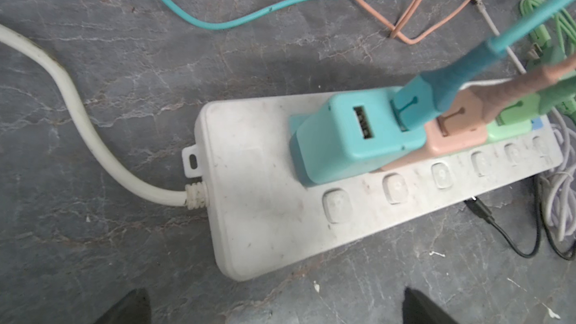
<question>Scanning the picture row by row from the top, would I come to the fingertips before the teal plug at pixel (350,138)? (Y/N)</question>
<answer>N</answer>
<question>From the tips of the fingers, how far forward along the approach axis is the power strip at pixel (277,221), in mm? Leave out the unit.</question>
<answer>37</answer>
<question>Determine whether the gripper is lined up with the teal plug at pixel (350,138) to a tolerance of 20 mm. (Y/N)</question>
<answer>N</answer>
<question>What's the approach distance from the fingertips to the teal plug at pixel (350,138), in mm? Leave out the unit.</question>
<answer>25</answer>
